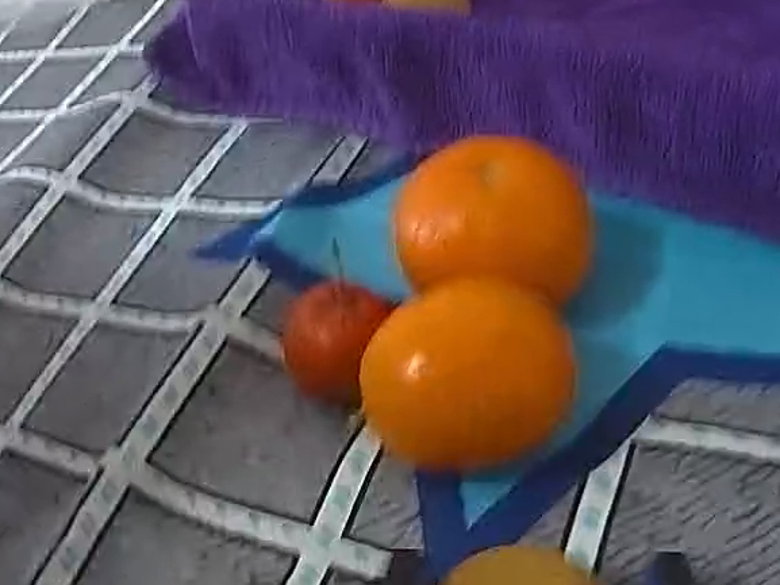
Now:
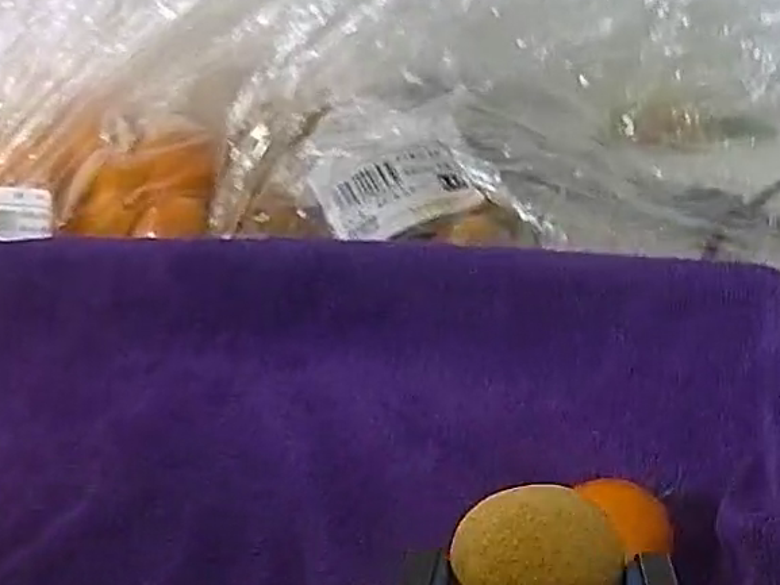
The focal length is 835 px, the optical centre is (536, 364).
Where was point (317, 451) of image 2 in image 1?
out of view
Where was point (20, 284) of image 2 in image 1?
out of view
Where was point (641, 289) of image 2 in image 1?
out of view
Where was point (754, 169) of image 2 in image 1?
out of view
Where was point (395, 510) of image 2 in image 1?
out of view
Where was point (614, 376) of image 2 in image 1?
out of view
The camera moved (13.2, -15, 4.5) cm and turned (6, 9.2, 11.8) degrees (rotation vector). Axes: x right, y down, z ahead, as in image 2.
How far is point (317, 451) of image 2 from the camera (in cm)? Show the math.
In image 1: out of view, so can't triangulate
Depth by eye ≈ 23.1 cm
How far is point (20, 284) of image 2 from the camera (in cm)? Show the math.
In image 1: out of view, so can't triangulate
Depth by eye ≈ 27.0 cm
